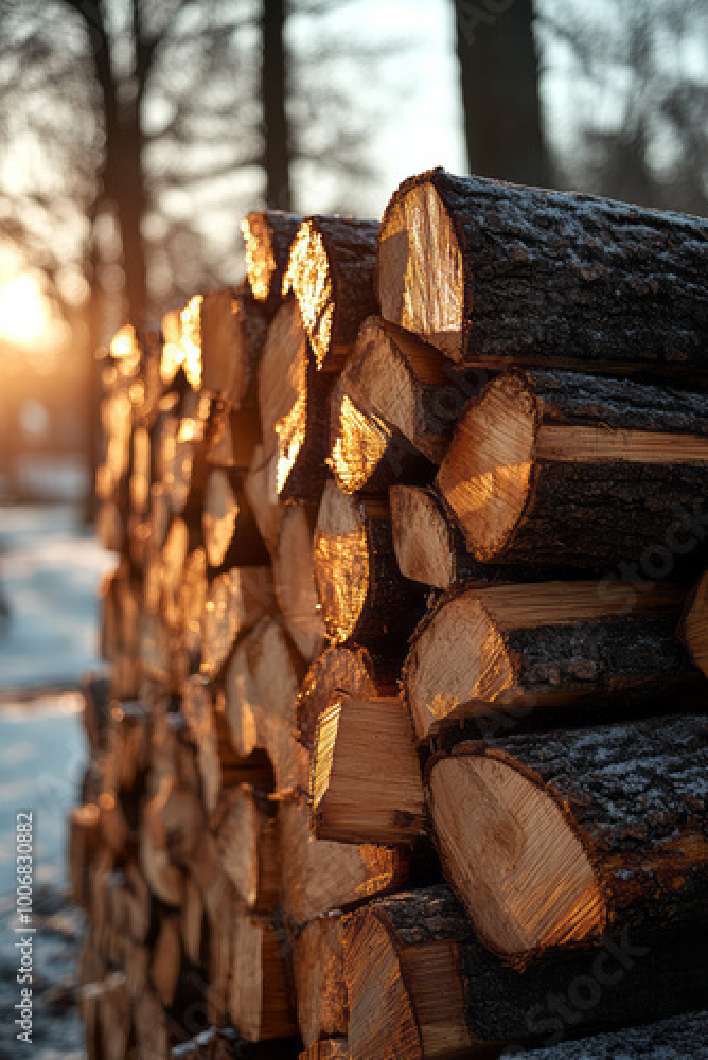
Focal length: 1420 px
The distance from the camera to the cut log at column 543, row 651 is 4.0 feet.
The straight-line distance between the point at column 649, row 785 and the cut log at column 543, row 651 is 0.5 feet.
Seen from the camera, the point at column 482, row 817 lies at a depth of 4.0 feet.
